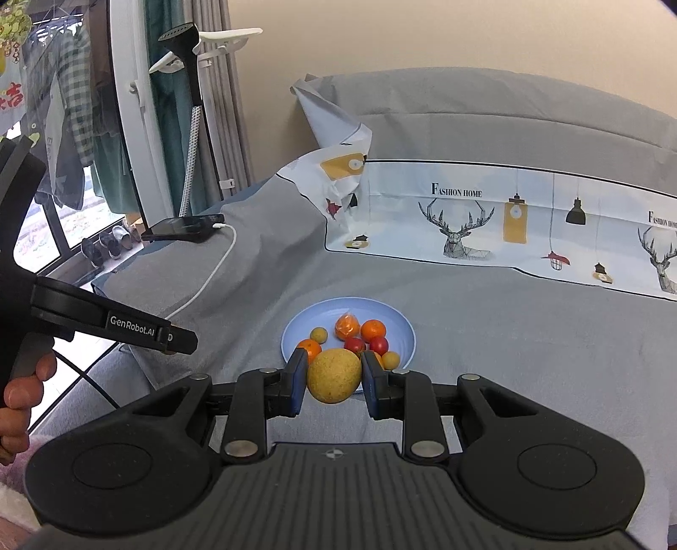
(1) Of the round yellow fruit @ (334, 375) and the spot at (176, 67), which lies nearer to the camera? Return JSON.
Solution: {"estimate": "round yellow fruit @ (334, 375)"}
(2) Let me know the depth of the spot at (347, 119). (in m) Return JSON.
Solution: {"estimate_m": 0.734}
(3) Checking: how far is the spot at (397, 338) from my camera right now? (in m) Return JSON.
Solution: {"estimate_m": 0.475}
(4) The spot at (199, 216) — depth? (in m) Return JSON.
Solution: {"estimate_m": 0.513}
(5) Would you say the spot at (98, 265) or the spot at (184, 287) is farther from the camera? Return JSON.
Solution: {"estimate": "spot at (98, 265)"}
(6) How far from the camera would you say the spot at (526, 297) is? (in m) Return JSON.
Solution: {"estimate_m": 0.529}
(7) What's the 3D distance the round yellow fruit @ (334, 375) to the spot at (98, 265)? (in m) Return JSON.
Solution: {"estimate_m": 2.658}
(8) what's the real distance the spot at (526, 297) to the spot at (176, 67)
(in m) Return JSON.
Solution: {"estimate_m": 1.103}
